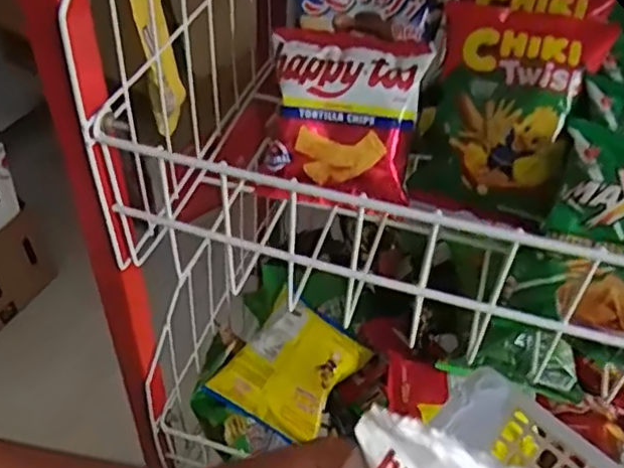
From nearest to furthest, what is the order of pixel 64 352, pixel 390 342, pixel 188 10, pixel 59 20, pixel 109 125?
1. pixel 59 20
2. pixel 109 125
3. pixel 188 10
4. pixel 390 342
5. pixel 64 352

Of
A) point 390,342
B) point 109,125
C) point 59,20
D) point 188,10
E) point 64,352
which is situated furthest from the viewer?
point 64,352

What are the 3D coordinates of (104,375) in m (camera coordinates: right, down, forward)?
(-0.459, 0.313, 1.405)

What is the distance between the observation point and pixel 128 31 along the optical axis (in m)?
0.457

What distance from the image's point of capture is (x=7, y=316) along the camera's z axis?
1285 mm

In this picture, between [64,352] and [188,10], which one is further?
[64,352]

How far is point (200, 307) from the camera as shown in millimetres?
666

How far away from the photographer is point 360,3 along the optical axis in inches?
20.35

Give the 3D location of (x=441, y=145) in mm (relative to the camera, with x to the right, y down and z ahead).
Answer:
(105, -72, 518)

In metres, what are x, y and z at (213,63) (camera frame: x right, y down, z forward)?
(-0.080, -0.139, 0.514)

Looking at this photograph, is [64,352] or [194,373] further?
[64,352]

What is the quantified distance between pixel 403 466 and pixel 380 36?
15.24 inches

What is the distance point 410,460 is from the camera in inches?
7.89

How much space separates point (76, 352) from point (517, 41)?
118.4 cm

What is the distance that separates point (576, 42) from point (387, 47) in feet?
0.448

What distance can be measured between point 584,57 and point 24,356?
1.235 m

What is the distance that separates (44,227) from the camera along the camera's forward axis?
1.245 meters

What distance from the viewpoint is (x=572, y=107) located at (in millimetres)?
460

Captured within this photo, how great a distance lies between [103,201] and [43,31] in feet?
0.384

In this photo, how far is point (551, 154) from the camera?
0.466 m

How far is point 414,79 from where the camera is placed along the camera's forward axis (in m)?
0.478

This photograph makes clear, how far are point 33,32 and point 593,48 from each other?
14.86 inches

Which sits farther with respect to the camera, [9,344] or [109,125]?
[9,344]
